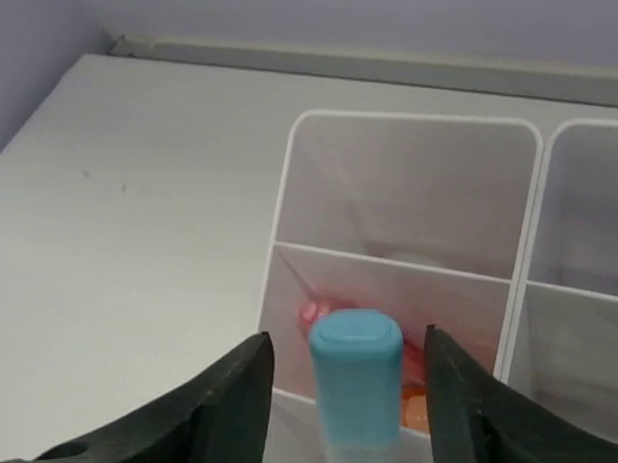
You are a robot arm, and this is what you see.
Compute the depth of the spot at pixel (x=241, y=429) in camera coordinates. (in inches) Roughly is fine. 4 inches
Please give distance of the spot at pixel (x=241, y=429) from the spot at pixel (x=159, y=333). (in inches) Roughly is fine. 11 inches
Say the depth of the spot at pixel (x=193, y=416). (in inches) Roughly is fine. 4 inches
